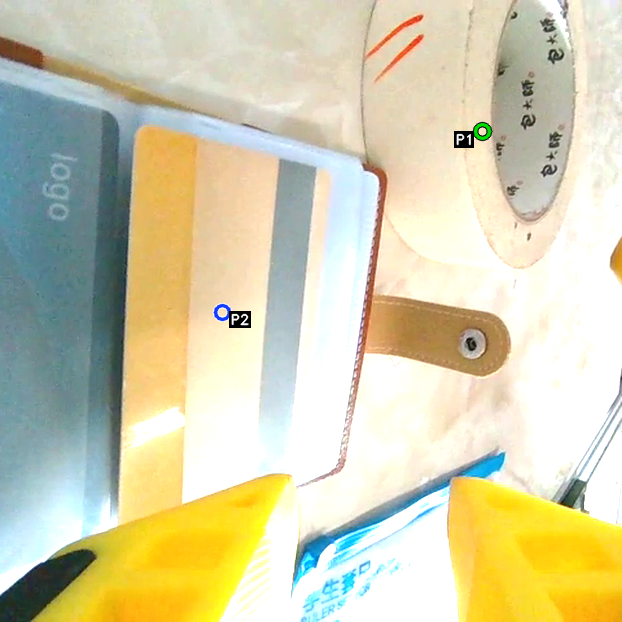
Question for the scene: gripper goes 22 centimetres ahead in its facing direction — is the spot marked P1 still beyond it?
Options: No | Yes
No
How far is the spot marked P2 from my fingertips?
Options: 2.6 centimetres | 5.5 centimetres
5.5 centimetres
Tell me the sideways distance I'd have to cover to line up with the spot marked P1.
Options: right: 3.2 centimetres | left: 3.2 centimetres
right: 3.2 centimetres
